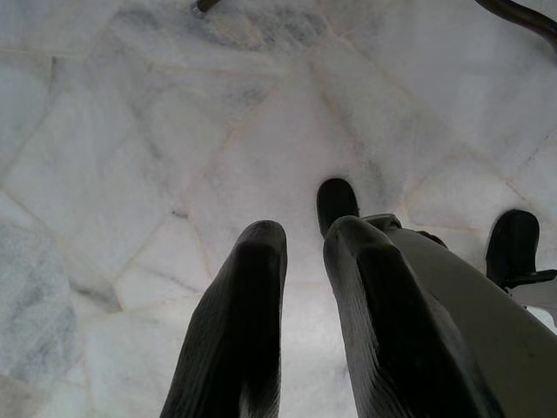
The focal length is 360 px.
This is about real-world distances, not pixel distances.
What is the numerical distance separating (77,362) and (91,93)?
0.541m

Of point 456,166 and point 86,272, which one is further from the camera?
point 86,272

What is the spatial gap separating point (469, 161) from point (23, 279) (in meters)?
0.894

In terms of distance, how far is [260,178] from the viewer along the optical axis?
0.653 metres

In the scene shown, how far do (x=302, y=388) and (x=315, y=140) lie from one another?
47.2 cm

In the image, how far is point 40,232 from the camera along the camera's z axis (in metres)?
0.714

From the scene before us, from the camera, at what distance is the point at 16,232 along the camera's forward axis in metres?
0.720

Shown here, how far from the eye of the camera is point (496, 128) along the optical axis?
612mm

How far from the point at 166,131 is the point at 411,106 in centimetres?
44.6

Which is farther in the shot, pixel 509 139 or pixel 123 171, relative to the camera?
pixel 123 171

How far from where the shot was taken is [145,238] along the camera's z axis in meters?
0.687

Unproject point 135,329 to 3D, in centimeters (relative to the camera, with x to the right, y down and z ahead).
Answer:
(-28.9, 24.2, 70.5)

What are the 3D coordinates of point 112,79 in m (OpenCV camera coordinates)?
(-0.318, -0.242, 0.670)

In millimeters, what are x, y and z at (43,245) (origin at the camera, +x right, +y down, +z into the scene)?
(-480, 75, 715)

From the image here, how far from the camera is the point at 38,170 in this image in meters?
0.704

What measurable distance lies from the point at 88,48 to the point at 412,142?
637 millimetres

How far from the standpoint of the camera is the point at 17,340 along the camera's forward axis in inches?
29.10

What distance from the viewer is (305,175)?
646 millimetres

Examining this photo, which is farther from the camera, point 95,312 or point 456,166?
point 95,312

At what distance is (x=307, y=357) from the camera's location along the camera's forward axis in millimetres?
676

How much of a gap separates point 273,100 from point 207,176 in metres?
0.184
